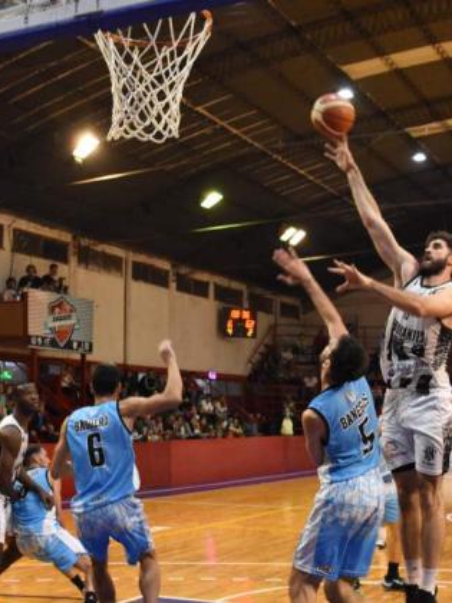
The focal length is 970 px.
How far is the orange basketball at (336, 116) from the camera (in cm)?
540.2
